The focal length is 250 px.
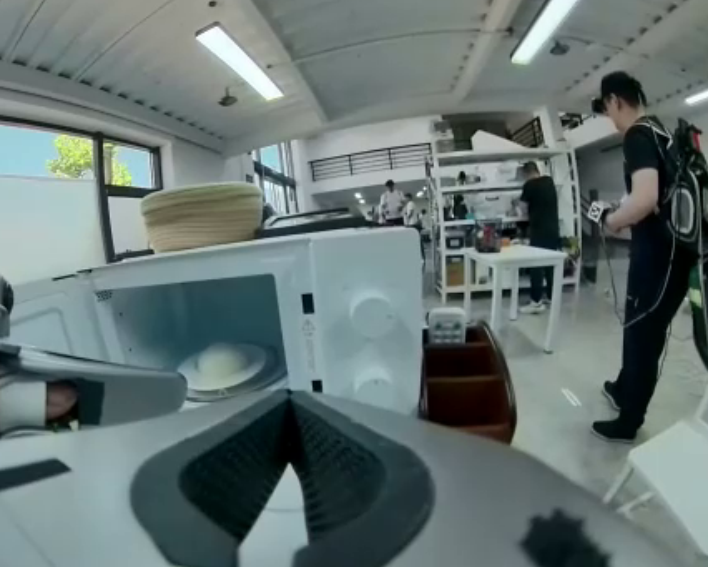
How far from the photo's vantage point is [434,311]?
338 mm

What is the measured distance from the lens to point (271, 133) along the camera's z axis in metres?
3.314

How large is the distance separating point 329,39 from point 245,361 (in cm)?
270.6

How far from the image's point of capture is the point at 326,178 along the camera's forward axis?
13.511 ft

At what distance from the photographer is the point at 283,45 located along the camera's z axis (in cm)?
152.9

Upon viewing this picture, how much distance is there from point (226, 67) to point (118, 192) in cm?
189.3

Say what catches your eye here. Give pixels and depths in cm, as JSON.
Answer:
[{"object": "brown wooden box", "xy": [466, 383], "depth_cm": 26.9}, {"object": "bun", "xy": [225, 363], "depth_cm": 35.0}]

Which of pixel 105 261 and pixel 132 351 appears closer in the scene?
pixel 132 351

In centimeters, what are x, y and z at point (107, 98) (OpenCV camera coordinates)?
(-243.2, -194.0, 138.6)

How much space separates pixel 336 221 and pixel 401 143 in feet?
14.108

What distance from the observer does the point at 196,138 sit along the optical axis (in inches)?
112.43

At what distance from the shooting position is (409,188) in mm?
4093

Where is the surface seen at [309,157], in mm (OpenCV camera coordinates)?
(-708, -2230, 4049)

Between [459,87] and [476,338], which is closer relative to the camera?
[476,338]

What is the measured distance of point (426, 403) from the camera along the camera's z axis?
0.818 feet

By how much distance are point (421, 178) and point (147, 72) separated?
3981 mm

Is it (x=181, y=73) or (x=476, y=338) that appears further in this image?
(x=181, y=73)

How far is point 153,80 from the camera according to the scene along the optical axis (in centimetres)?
154.9
